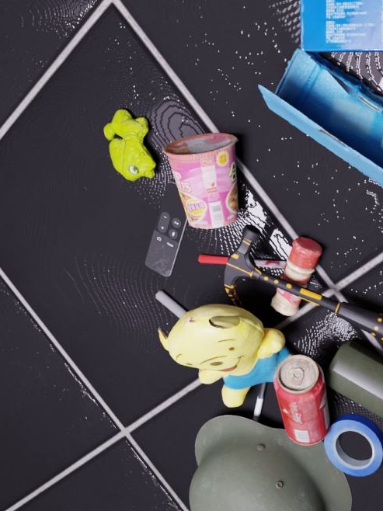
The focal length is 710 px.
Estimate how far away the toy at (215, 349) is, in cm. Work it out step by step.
Edges: (188, 311), (270, 382)
Real size across the view ≈ 15.0 cm
Apparent size = sqrt((270 - 188)^2 + (382 - 311)^2) = 108 px
Depth = focal length * real size / apparent size = 710 * 15.0 / 108 = 98.6 cm
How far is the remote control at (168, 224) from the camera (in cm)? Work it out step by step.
Edges: (175, 185), (152, 270)
Real size across the view ≈ 13.0 cm
Apparent size = sqrt((175 - 152)^2 + (270 - 185)^2) = 88 px
Depth = focal length * real size / apparent size = 710 * 13.0 / 88 = 104.9 cm
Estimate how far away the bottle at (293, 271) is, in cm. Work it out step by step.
Edges: (311, 238), (280, 314)
Real size across the view ≈ 11.1 cm
Apparent size = sqrt((311 - 280)^2 + (314 - 238)^2) = 82 px
Depth = focal length * real size / apparent size = 710 * 11.1 / 82 = 96.1 cm
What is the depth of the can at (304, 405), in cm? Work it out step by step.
Edges: (291, 355), (314, 444)
Real size across the view ≈ 12.7 cm
Apparent size = sqrt((314 - 291)^2 + (444 - 355)^2) = 92 px
Depth = focal length * real size / apparent size = 710 * 12.7 / 92 = 98.0 cm
